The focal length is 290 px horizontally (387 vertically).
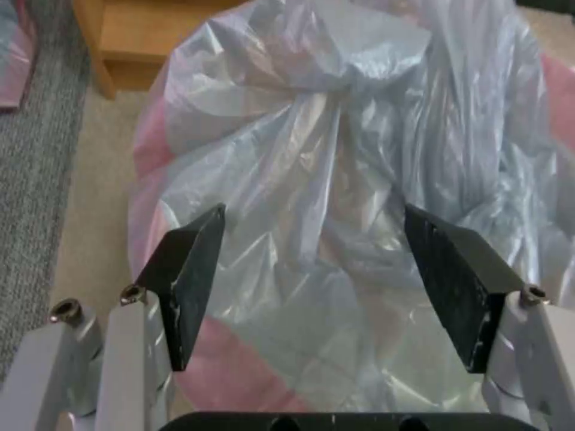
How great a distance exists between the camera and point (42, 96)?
44.2cm

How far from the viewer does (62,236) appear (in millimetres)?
380

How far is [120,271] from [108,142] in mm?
158

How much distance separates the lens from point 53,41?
18.84 inches

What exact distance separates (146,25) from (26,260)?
29.1cm

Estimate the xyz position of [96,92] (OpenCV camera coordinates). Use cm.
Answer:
(-30.4, -14.7, 46.1)

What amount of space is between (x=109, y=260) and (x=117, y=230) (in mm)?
32

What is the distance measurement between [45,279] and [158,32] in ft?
0.97

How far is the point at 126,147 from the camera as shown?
1.441 ft

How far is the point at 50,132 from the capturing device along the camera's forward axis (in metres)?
0.42

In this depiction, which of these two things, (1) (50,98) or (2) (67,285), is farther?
(1) (50,98)

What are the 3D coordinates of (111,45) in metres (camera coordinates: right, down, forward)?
(-0.250, -0.181, 0.412)

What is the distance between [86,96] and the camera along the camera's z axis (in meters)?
0.46

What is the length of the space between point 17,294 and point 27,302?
0.049ft

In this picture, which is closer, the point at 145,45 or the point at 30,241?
the point at 30,241

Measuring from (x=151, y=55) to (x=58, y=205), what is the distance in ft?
0.66

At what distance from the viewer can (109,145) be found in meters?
0.43

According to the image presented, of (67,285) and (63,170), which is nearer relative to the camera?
(67,285)

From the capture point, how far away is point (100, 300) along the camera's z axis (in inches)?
14.24

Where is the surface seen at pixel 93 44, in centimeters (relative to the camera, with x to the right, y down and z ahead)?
(-26.6, -17.5, 39.7)

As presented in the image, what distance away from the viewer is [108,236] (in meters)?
0.39
